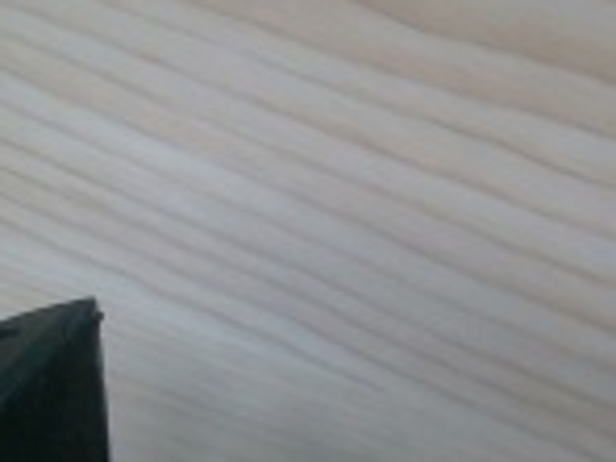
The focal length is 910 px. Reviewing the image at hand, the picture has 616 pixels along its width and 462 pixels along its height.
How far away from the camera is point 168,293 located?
13.9 centimetres

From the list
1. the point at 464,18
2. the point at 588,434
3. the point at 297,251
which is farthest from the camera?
the point at 464,18

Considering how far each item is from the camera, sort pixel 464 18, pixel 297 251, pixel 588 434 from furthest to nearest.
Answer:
1. pixel 464 18
2. pixel 297 251
3. pixel 588 434

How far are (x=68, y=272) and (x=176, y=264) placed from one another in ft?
0.056

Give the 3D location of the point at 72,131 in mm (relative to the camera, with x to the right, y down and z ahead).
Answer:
(-40, -17, 159)

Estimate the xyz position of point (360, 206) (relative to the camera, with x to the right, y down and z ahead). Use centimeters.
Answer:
(0.9, -0.4, 14.5)

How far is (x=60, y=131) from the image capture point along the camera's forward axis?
0.160 m

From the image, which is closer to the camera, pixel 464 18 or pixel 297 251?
pixel 297 251

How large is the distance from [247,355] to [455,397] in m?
0.031

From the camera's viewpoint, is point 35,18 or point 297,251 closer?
point 297,251

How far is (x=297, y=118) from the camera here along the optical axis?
0.512 ft

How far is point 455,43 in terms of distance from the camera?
16.3 centimetres

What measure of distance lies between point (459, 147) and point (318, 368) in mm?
46

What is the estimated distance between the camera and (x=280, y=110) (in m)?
0.158

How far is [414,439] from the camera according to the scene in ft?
0.399

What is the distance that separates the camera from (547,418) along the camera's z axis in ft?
0.398

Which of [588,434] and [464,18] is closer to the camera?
[588,434]

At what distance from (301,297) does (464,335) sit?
0.98 inches

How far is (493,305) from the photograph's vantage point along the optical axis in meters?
0.132

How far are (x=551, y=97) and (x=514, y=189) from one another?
0.021m

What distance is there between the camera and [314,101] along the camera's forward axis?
158mm

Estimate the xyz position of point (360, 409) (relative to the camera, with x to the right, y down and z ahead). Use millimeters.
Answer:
(7, 25, 125)

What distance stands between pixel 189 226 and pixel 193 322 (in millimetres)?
17
